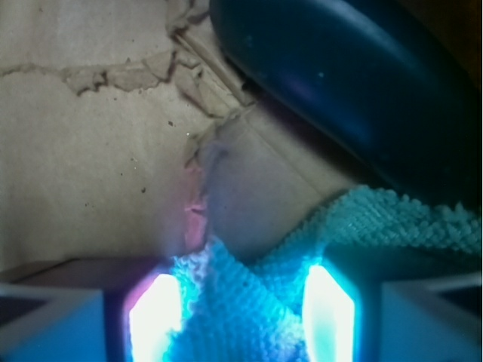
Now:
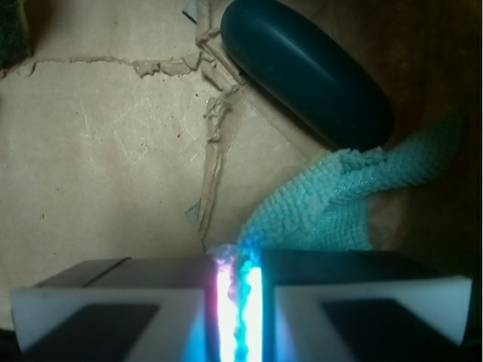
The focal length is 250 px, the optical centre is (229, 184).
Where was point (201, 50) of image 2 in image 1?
[175, 47]
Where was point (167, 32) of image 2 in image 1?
[119, 16]
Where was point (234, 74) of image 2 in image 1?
[233, 88]
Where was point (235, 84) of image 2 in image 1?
[234, 105]
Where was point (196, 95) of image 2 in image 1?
[170, 123]
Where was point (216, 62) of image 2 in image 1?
[201, 68]
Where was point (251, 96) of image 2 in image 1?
[261, 125]
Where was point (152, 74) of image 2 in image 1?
[95, 89]
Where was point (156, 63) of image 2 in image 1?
[99, 72]
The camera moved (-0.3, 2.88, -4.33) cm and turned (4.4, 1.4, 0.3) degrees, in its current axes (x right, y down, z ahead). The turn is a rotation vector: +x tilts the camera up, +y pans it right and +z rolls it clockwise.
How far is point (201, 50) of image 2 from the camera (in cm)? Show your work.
In image 1: (175, 47)
Lens distortion: small
With the camera's turn undone = (175, 47) rotated by (-4.4, -1.4, -0.3) degrees = (170, 71)
Parallax in x = 170 - 201 = -31 px
Pixels from centre = 170 - 229 = -59 px
Depth = (focal length · move right - pixels from centre · move ahead) / parallax = (250 · (-0.3) - (-59) · (-4.33)) / (-31) = (-75 - 255.47) / (-31) = -330.47 / (-31) = 10.7 cm
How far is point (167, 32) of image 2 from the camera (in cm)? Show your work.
In image 1: (119, 16)
Lens distortion: too large to triangulate
Estimated depth ≈ 10.8 cm
